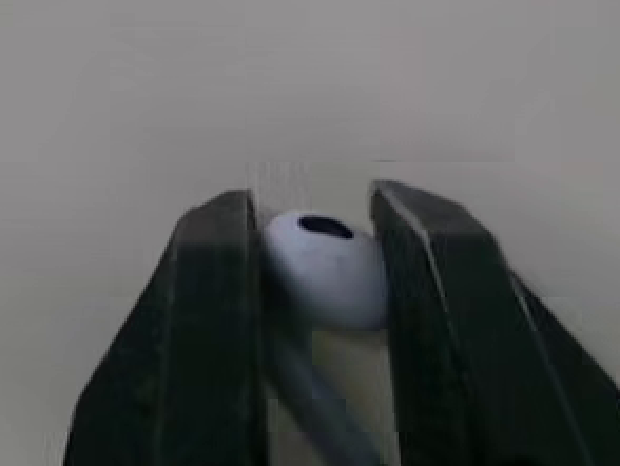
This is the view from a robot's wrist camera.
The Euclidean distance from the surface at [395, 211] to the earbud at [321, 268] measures 0.4 inches.
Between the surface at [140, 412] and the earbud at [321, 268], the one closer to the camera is the surface at [140, 412].
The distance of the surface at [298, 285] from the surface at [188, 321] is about 0.8 inches.
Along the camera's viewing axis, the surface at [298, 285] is 3.5 inches out.
